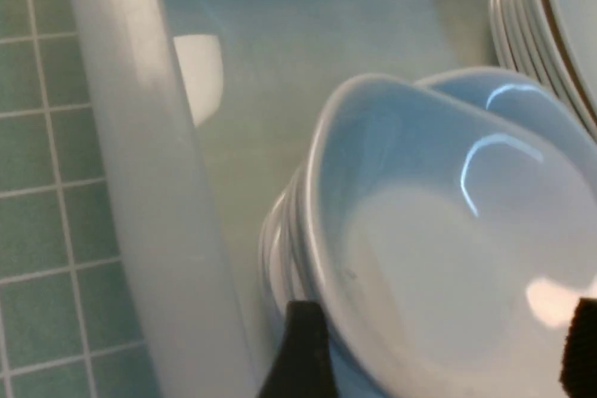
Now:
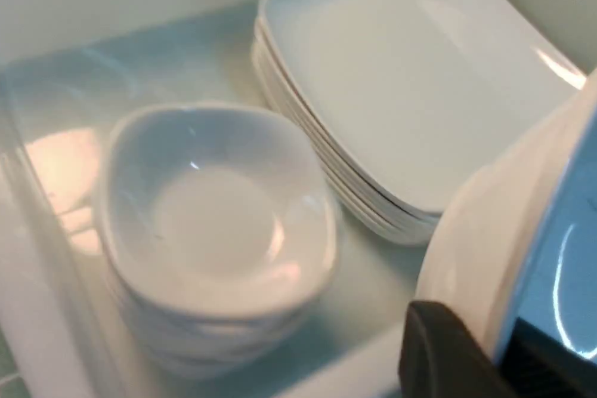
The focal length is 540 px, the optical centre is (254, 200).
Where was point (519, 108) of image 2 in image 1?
out of view
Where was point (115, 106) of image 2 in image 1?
[261, 15]
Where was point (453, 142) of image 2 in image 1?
out of view
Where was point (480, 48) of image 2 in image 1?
out of view
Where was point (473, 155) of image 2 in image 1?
out of view
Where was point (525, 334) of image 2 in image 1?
on the gripper
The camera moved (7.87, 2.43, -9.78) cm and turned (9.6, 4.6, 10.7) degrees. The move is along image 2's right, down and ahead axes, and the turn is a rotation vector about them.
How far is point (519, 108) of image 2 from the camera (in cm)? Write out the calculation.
Match in image 1: out of view, so can't triangulate
Depth by eye ≈ 45.1 cm
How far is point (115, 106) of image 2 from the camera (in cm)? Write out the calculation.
Match in image 1: (261, 15)
Lens distortion: small
Without the rotation = (261, 15) rotated by (-9.6, -4.6, -10.7) degrees = (193, 116)
Disparity in x = 193 - 115 = 78 px
Pixels from centre = 193 - 254 = -61 px
Depth = (focal length × move right - pixels from centre × move ahead) / disparity = (540 × 7.87 - (-61) × (-9.78)) / 78 = (4249.8 - 596.58) / 78 = 3653.22 / 78 = 46.8 cm
